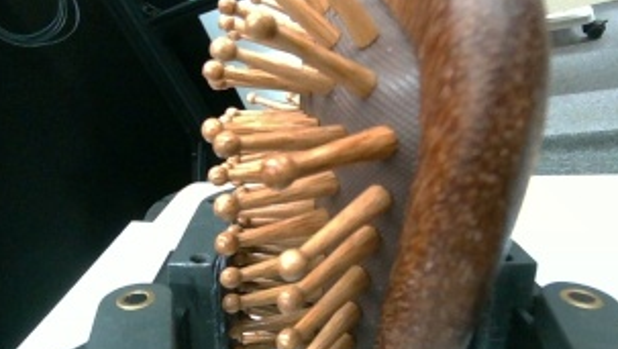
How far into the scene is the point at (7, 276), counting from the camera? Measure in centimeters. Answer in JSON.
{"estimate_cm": 111.7}
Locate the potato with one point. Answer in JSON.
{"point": null}
